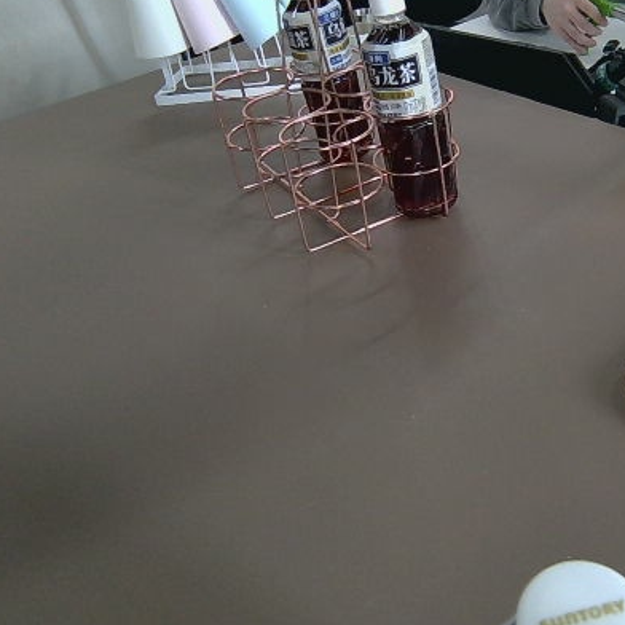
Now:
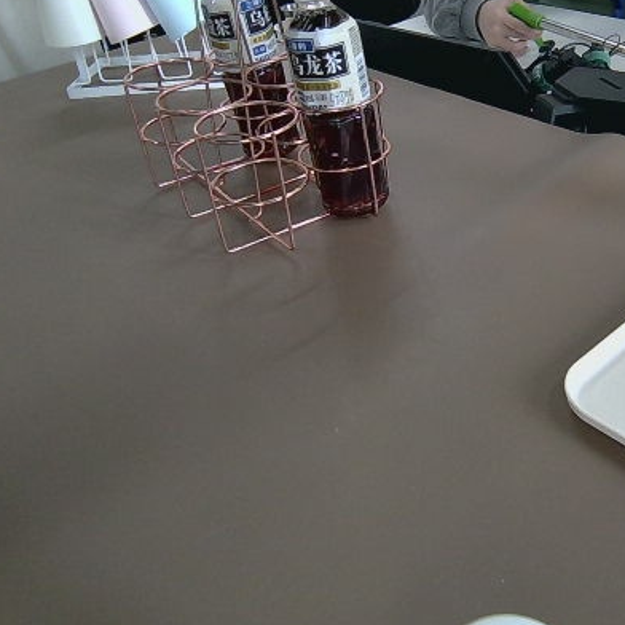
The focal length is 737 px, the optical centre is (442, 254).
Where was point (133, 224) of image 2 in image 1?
[221, 224]
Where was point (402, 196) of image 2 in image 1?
[470, 197]
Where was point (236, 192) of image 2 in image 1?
[315, 194]
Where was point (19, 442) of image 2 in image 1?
[131, 422]
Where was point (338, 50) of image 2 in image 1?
[412, 61]
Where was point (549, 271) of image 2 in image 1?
[612, 270]
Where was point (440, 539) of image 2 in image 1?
[511, 518]
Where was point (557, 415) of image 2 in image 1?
[620, 406]
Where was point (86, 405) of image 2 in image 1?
[188, 390]
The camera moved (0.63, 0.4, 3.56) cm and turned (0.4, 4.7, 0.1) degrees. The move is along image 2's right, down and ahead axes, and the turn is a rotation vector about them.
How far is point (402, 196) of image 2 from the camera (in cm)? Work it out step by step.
In image 1: (470, 197)
Lens distortion: small
Corrected for the turn = (470, 197) rotated by (-0.4, -4.7, -0.1) degrees = (409, 202)
Parallax in x = 409 - 402 = 7 px, too small to triangulate
Estimated depth ≈ 72.4 cm
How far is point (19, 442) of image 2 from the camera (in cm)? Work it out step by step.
In image 1: (131, 422)
Lens distortion: small
Corrected for the turn = (131, 422) rotated by (-0.4, -4.7, -0.1) degrees = (57, 435)
Parallax in x = 57 - 19 = 38 px
Pixels from centre = 57 - 442 = -385 px
Depth = (focal length · move right - pixels from centre · move ahead) / parallax = (737 · 0.63 - (-385) · 3.56) / 38 = (464.31 - (-1370.6)) / 38 = 1834.91 / 38 = 48.3 cm
